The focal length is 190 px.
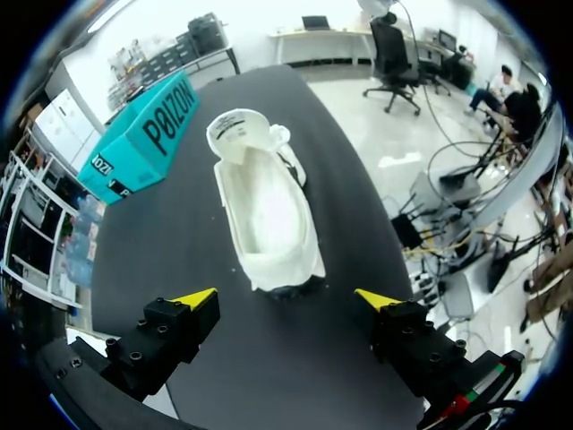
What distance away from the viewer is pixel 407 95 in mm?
1564

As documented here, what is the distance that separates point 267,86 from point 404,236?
91.4 cm

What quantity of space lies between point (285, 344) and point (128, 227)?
416 millimetres

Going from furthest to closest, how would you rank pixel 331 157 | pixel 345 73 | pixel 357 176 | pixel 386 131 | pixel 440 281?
1. pixel 345 73
2. pixel 386 131
3. pixel 440 281
4. pixel 331 157
5. pixel 357 176

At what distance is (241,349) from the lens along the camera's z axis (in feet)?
0.65

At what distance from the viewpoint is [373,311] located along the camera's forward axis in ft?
0.25

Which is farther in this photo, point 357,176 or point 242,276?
point 357,176

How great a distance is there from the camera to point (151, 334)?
49 mm

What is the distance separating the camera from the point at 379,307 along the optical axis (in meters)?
0.08

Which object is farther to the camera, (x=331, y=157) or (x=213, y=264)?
(x=331, y=157)

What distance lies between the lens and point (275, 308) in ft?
0.72

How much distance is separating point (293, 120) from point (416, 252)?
858mm

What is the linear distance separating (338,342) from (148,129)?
0.53 meters

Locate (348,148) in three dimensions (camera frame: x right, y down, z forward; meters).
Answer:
(0.114, -0.133, 0.320)

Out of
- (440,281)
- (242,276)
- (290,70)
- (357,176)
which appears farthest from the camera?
(440,281)

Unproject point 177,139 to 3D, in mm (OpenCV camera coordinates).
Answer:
(-301, -222, 424)

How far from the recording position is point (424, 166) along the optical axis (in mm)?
1151

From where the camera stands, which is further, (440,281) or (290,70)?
(440,281)

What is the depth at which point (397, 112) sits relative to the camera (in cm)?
149.8

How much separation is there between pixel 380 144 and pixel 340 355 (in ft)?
5.01

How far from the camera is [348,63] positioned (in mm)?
2305

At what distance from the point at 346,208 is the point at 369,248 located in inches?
2.69

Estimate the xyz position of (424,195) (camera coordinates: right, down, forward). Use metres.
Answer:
(0.705, -0.124, 0.776)
